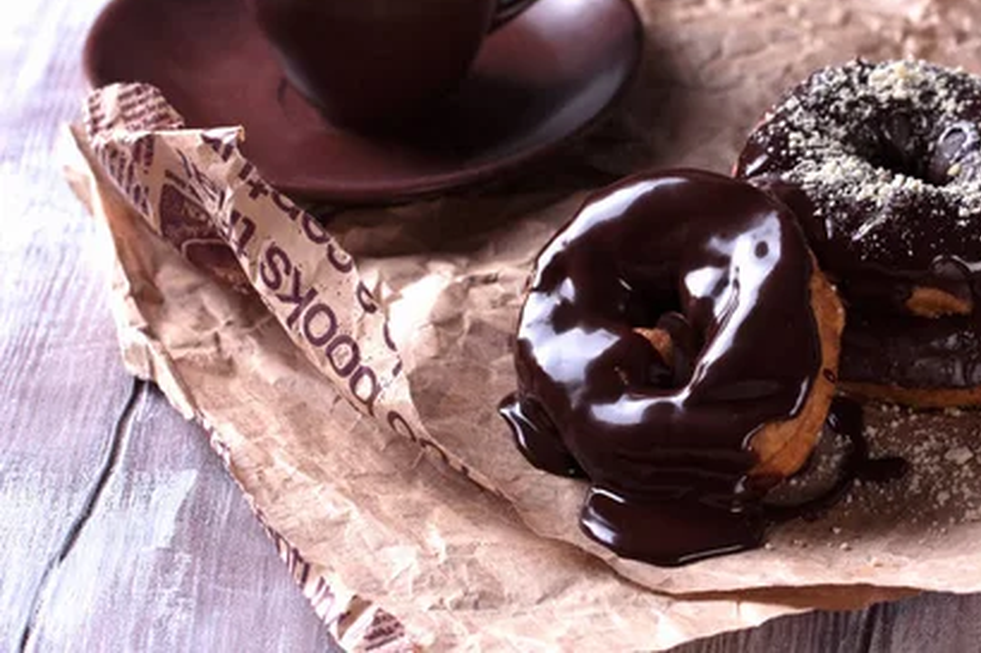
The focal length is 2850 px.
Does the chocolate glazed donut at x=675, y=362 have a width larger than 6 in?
No
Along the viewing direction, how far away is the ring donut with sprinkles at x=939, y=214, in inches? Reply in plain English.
I'd estimate 25.4 in.
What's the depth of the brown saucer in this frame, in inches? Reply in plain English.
It's about 28.3 in away.
